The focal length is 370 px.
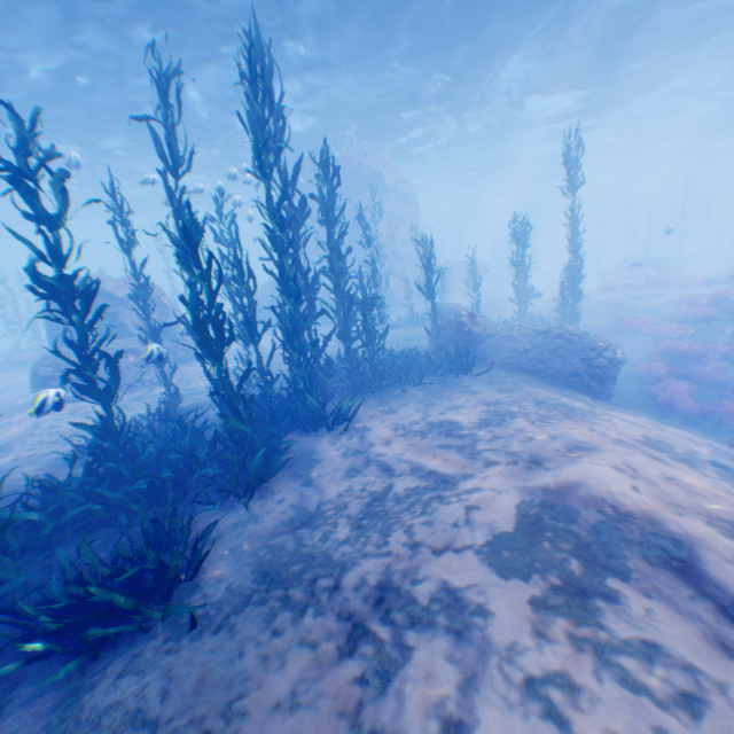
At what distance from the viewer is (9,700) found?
10.9ft

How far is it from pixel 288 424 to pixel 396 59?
18.4 m

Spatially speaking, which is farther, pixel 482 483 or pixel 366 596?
pixel 482 483

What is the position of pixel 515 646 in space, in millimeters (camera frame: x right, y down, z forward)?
(982, 1847, 2428)

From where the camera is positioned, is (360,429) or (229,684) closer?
(229,684)

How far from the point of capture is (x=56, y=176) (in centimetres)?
555

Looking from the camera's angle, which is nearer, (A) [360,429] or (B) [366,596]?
(B) [366,596]

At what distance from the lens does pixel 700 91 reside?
26.3 metres

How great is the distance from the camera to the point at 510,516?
3.63 m

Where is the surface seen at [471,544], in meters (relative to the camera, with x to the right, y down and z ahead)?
(0.99, 1.67, 3.45)

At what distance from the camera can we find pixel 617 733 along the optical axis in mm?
1907

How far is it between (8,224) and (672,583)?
2245 inches

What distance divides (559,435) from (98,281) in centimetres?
775

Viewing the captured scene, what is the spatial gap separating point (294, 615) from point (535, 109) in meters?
32.7

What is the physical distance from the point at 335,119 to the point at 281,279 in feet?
68.2

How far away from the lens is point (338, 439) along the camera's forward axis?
786cm

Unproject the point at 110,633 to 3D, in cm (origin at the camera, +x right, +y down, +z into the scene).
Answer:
(-241, 251, 346)

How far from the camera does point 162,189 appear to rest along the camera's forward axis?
33688 mm

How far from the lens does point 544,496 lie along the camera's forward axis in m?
3.78

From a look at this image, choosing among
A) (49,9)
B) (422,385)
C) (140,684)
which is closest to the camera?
(140,684)

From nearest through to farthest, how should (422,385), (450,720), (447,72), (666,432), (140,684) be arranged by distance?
(450,720), (140,684), (666,432), (422,385), (447,72)

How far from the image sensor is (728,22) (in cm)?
1773

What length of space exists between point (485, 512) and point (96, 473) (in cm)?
615
